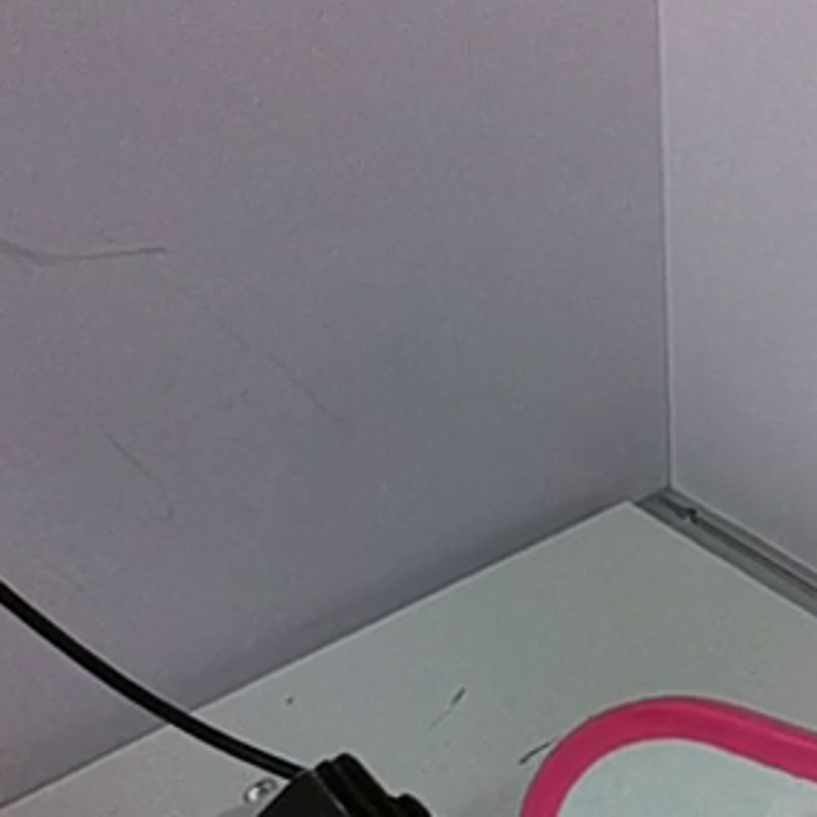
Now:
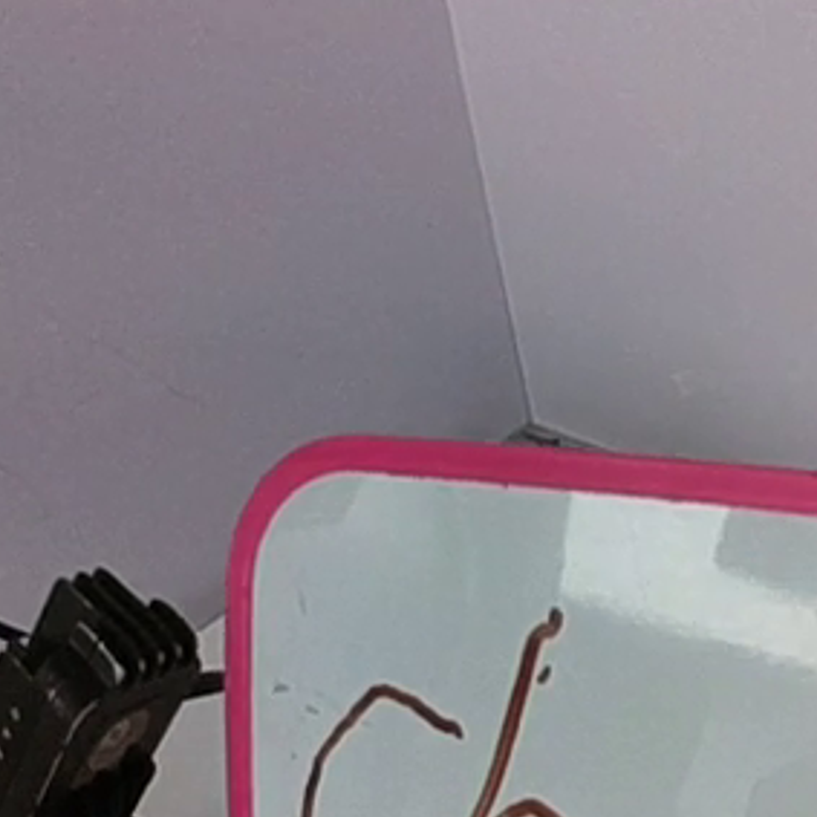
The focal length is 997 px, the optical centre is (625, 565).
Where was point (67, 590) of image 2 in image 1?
[315, 785]
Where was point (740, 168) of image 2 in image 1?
out of view
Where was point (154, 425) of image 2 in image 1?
[295, 441]
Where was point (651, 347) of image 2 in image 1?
[813, 443]
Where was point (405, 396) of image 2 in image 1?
[551, 446]
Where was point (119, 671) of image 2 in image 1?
out of view
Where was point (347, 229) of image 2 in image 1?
[523, 268]
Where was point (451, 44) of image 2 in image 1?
[656, 92]
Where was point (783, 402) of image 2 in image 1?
out of view
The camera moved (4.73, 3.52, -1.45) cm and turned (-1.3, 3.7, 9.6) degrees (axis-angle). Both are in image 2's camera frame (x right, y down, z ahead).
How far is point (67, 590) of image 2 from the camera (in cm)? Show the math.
Same point in image 1: (315, 785)
Lens distortion: too large to triangulate
Depth ≈ 16.1 cm
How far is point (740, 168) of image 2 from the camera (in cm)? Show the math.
Same point in image 1: out of view, so can't triangulate
Depth ≈ 51.3 cm
